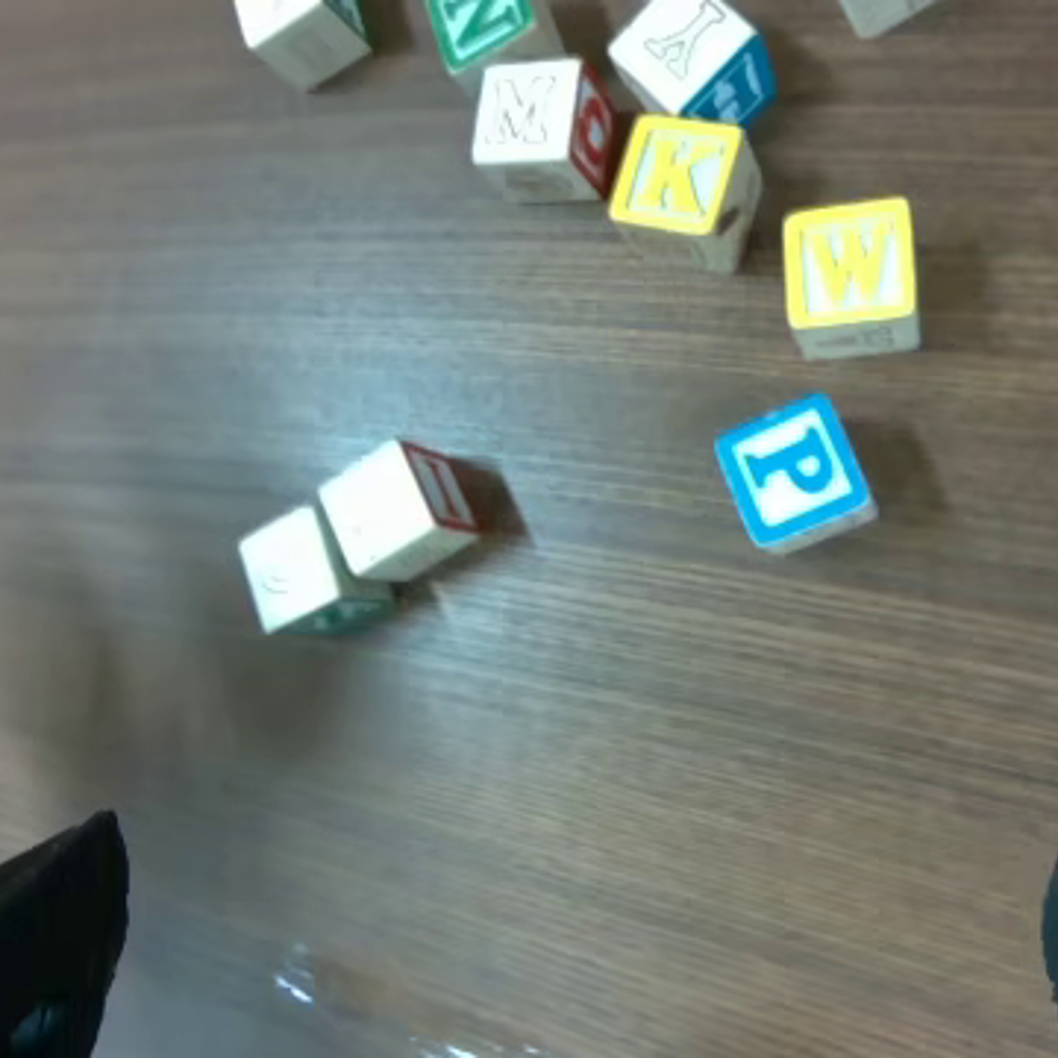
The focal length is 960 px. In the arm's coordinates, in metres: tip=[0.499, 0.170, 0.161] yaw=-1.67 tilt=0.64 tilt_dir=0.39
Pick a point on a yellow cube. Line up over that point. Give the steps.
Yellow cube: at (686, 201)
Where the gripper would land: (799, 736)
Gap right in the image: about -0.021 m
Gap up in the image: about 0.138 m
Image right, in the arm's axes = (cos(yaw), sin(yaw)) = (cos(-1.67), sin(-1.67)) = (-0.099, -0.995)
Image up, in the arm's axes = (-sin(yaw), cos(yaw)) = (0.995, -0.099)
Move = gap right * image right + gap up * image up = -0.021 * (-0.099, -0.995) + 0.138 * (0.995, -0.099) = (0.139, 0.007) m
Target = tip + move = (0.499, 0.170) + (0.139, 0.007) = (0.638, 0.177) m
Distance to move = sqrt(0.139^2 + 0.007^2) = 0.139 m
Lined up before moving (within 0.02 m)? 0.139 >= 0.02, so no
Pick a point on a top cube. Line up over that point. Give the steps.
Top cube: at (692, 60)
Where the gripper would land: (799, 736)
Gap right in the image: about -0.019 m
Gap up in the image: about 0.176 m
Image right, in the arm's axes = (cos(yaw), sin(yaw)) = (cos(-1.67), sin(-1.67)) = (-0.099, -0.995)
Image up, in the arm's axes = (-sin(yaw), cos(yaw)) = (0.995, -0.099)
Move = gap right * image right + gap up * image up = -0.019 * (-0.099, -0.995) + 0.176 * (0.995, -0.099) = (0.177, 0.001) m
Target = tip + move = (0.499, 0.170) + (0.177, 0.001) = (0.676, 0.171) m
Distance to move = sqrt(0.177^2 + 0.001^2) = 0.177 m
Lined up before moving (within 0.02 m)? 0.177 >= 0.02, so no
